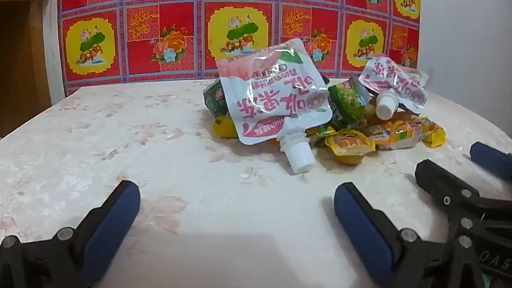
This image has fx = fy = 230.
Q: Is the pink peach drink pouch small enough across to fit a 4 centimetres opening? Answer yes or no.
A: No
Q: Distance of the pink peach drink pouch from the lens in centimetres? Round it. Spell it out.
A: Fifteen centimetres
